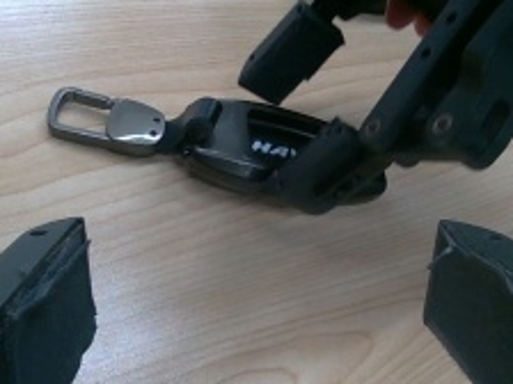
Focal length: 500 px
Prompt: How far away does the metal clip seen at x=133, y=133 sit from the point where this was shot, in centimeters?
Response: Close to 18.3 cm.

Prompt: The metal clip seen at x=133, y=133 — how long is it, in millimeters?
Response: About 42 mm, I think.

